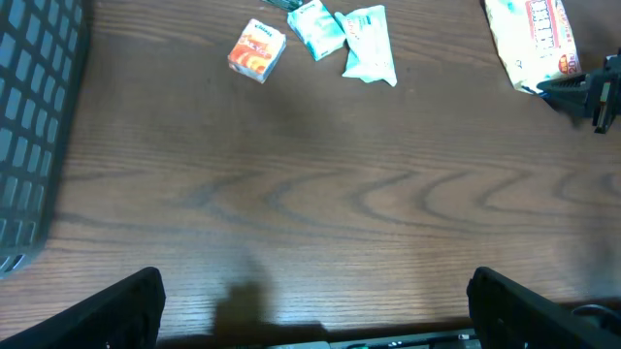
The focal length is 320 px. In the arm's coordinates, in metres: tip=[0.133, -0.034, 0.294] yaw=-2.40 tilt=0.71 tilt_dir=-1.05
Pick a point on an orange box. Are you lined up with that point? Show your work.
Orange box: pixel (262, 43)
Spot straight below the gripper: (263, 259)
Gap right in the picture ≈ -0.015 m
Gap up in the picture ≈ 0.281 m
Picture right, in the arm's axes = (cos(yaw), sin(yaw)) = (cos(-2.40), sin(-2.40)) = (-0.737, -0.675)
Picture up, in the arm's axes = (-sin(yaw), cos(yaw)) = (0.675, -0.737)
Move = gap right × picture right + gap up × picture up = -0.015 × (-0.737, -0.675) + 0.281 × (0.675, -0.737) = (0.201, -0.197) m
New position = tip + move = (0.133, -0.034) + (0.201, -0.197) = (0.334, -0.231) m
Distance to move = √(0.201² + (-0.197)²) = 0.281 m
Lined up (within 0.02 m)? 0.281 ≥ 0.02, so no
